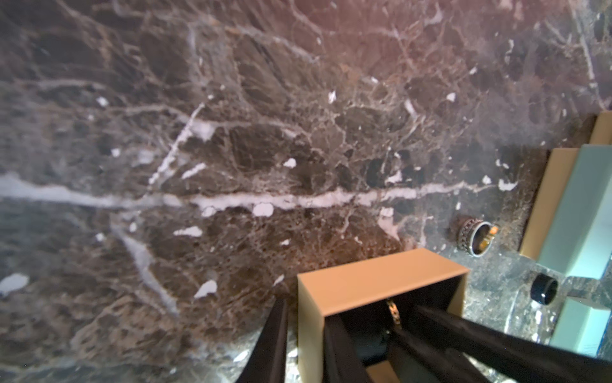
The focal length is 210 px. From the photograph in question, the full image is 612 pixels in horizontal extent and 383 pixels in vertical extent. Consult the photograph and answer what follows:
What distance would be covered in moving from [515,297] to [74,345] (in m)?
0.272

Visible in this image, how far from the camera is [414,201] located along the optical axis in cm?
11.7

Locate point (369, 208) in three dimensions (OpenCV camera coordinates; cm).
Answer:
(3.4, 1.1, 10.7)

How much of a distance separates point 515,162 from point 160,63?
0.205 m

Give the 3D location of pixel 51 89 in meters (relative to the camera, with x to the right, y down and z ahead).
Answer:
(-0.070, -0.025, 0.060)

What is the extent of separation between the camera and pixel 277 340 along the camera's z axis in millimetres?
70

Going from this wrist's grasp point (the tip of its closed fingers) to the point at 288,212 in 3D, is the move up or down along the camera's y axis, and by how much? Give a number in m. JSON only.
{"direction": "up", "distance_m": 0.040}

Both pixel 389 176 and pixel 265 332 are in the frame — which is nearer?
pixel 265 332

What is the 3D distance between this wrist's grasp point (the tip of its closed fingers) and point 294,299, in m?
0.005

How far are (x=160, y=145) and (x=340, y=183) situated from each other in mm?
71

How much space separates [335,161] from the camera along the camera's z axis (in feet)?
0.314

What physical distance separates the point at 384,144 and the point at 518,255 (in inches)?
6.13

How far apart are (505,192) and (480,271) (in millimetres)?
53

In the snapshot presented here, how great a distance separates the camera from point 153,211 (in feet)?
0.243

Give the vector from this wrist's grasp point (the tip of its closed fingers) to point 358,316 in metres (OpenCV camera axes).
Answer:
(0.028, 0.008, 0.008)

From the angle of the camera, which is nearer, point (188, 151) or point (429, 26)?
point (188, 151)

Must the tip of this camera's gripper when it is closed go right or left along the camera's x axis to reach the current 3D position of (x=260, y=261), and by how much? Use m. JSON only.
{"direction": "left", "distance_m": 0.017}

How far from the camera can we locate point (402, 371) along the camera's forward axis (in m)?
0.088

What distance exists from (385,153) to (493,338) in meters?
0.079

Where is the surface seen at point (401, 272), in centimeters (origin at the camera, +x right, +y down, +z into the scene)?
(4.5, 3.7, 9.7)

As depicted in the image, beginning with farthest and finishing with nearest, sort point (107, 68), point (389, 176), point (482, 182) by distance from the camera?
point (482, 182) > point (389, 176) > point (107, 68)

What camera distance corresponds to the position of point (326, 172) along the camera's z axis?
0.312 ft

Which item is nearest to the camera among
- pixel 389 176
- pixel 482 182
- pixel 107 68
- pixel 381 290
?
pixel 107 68

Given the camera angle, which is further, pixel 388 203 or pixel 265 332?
pixel 388 203

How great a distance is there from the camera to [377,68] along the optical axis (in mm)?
96

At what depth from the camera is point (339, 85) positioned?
0.091m

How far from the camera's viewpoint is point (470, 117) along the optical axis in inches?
4.80
